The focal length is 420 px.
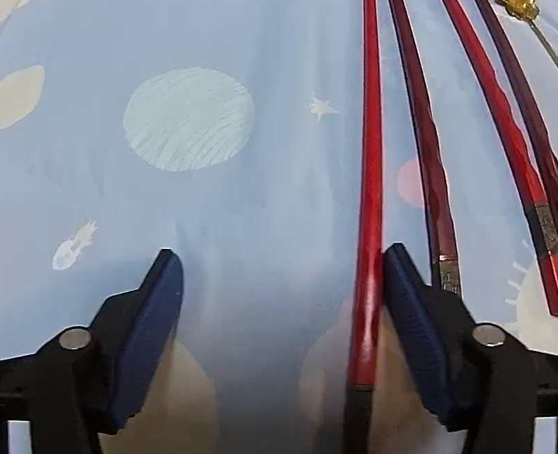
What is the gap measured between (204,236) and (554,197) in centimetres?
12.5

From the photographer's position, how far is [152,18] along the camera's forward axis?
0.540ft

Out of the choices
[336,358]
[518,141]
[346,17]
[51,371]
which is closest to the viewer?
[51,371]

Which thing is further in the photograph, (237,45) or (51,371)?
(237,45)

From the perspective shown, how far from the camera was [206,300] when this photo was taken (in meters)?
0.124

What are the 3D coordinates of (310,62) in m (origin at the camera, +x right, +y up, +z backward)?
(0.013, 0.064, -0.156)

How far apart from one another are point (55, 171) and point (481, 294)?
5.95 inches

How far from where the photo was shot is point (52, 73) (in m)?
0.154

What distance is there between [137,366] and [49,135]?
104 mm

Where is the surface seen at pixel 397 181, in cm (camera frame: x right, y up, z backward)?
(4.0, 1.5, -13.8)

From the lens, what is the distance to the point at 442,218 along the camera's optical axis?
132mm

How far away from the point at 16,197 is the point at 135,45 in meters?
0.080

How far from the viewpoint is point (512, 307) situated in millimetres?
121

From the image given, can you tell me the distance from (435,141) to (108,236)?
0.117 m

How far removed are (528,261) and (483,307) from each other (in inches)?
0.97

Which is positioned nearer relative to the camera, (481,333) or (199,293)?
(481,333)

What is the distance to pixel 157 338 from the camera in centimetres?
10.0

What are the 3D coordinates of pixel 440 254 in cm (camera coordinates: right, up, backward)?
(5.1, -1.0, -12.8)

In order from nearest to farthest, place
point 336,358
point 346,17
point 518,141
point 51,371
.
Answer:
point 51,371
point 336,358
point 518,141
point 346,17

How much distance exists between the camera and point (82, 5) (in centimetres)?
17.0

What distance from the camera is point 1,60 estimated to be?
158mm

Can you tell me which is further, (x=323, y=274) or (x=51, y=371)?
(x=323, y=274)

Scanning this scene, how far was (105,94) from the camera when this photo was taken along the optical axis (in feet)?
0.492
